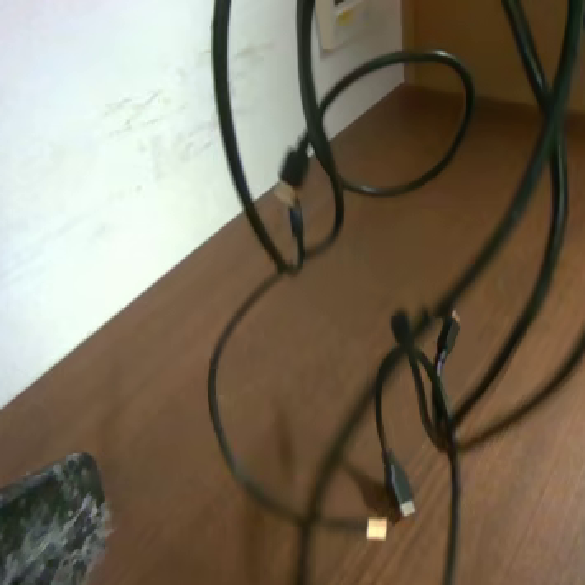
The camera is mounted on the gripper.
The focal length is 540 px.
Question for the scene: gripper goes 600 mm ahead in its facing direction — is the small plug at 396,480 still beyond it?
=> no
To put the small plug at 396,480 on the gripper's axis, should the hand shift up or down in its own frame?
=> down
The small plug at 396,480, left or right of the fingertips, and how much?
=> 22 mm right
